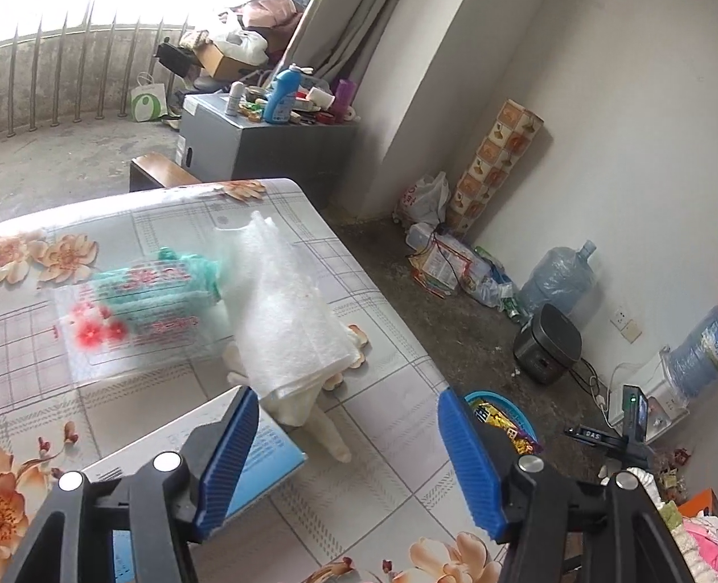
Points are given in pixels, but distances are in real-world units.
[INFO] distance the spot at [456, 276] to the spot at [143, 482]: 1.4 m
[INFO] z offset the spot at [456, 276] from the spot at [207, 279]: 1.2 m
[INFO] foreground pick, the spot at [143, 482] vs the spot at [531, 157]: the spot at [143, 482]
[INFO] camera-nearest of the spot at [93, 409] and the spot at [602, 322]: the spot at [93, 409]
[INFO] depth to the spot at [562, 392]: 1.2 m
[INFO] d(the spot at [602, 322], the spot at [93, 409]): 1.8 m
[INFO] point-to-point distance the spot at [531, 157]–the spot at [562, 392]: 1.1 m
